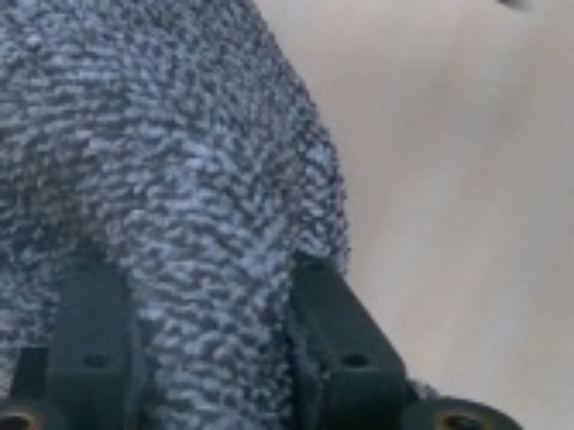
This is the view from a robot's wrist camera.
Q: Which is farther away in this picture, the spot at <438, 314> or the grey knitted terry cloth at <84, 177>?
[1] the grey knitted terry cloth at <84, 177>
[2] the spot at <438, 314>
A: [2] the spot at <438, 314>
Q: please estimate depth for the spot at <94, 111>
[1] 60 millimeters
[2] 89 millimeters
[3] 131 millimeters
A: [2] 89 millimeters
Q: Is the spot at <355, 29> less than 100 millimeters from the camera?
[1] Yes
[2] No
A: [2] No
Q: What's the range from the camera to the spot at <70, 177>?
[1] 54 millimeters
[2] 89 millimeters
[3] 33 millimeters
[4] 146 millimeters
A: [2] 89 millimeters
